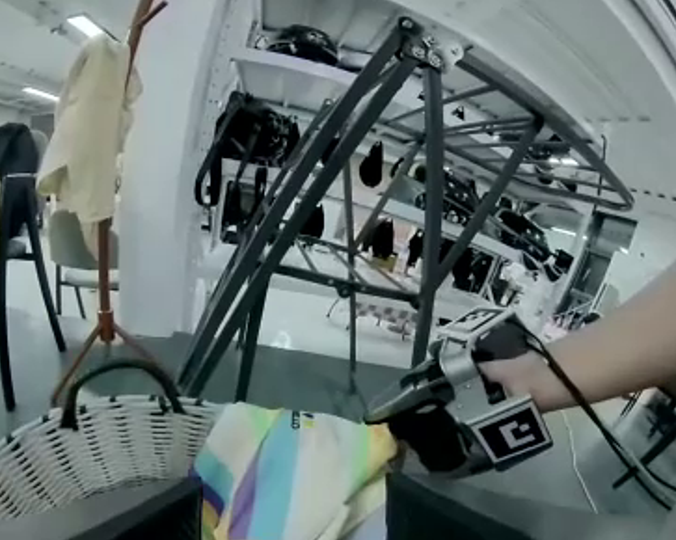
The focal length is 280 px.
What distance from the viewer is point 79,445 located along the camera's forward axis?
18.7 cm

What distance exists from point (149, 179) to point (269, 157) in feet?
1.457

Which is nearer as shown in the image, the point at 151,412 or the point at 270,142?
the point at 151,412

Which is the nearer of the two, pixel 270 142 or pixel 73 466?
pixel 73 466

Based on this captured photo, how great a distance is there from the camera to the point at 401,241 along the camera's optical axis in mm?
1905

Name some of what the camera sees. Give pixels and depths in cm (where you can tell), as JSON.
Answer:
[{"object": "garment", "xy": [289, 531], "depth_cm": 18.4}, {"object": "dark metal rack", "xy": [414, 177]}]

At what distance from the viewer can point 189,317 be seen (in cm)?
111.7

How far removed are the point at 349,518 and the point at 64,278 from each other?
1.715 m

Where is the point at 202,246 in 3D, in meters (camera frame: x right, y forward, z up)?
(-0.578, 1.140, 0.118)

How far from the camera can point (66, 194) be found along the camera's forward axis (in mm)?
482

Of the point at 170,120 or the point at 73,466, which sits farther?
the point at 170,120

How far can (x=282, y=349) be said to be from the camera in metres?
1.243

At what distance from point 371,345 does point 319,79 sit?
150.6 cm

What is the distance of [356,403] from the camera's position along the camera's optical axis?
100.8 centimetres

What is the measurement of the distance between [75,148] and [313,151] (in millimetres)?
569

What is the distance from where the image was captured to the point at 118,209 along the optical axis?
87.6 cm

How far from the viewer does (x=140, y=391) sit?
27.42 inches

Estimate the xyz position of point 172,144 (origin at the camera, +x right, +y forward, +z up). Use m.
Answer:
(-0.547, 0.867, 0.461)
